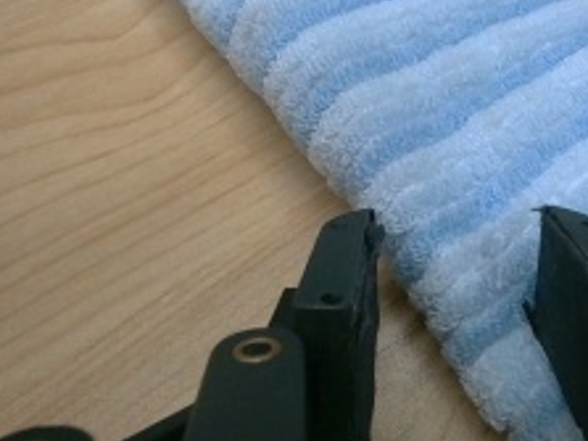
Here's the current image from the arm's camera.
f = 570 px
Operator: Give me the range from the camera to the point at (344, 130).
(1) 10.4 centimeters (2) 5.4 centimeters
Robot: 1
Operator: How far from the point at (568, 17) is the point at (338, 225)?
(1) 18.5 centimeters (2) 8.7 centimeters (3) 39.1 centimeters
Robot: 2
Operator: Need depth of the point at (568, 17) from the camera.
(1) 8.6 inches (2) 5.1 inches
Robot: 2
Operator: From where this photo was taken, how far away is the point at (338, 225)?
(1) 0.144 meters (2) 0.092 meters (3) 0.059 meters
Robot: 2
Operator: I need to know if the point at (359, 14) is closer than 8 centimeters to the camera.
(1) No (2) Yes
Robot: 1
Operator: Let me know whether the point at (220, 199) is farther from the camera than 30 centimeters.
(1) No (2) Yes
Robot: 1
